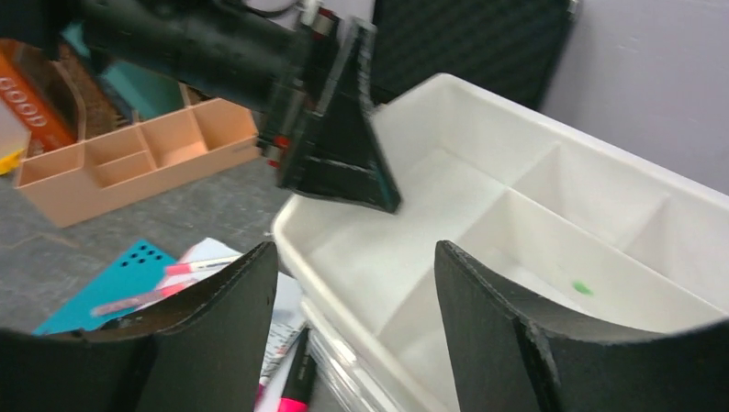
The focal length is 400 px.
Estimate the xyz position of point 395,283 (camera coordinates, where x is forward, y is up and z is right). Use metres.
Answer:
(0.249, -0.048, 0.019)

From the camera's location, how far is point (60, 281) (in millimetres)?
518

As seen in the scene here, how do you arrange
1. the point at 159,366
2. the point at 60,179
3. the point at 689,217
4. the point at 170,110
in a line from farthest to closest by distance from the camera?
the point at 170,110, the point at 60,179, the point at 689,217, the point at 159,366

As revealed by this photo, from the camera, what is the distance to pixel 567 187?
9.76 inches

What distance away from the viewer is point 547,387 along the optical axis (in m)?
0.06

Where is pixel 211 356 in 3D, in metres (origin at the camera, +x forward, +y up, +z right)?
(0.082, -0.031, -0.032)

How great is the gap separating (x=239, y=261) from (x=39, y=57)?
70.2 cm

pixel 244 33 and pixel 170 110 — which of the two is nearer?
pixel 244 33

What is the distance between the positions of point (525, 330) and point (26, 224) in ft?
2.48

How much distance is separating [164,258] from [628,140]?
63.3 centimetres

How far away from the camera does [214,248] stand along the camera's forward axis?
0.52m

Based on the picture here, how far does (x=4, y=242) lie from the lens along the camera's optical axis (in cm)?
57.2

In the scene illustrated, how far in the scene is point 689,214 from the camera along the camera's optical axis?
20.7cm

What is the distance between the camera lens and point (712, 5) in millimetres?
400

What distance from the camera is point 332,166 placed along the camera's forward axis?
24.0cm

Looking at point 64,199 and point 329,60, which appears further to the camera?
point 64,199

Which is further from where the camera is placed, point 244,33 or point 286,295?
point 286,295

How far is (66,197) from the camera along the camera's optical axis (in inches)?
21.80

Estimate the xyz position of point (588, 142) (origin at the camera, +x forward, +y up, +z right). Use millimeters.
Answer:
(230, 37, 130)

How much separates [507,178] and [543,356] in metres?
0.24

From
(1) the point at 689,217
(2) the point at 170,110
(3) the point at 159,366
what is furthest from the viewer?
(2) the point at 170,110

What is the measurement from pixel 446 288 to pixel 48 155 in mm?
653

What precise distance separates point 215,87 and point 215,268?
312 mm
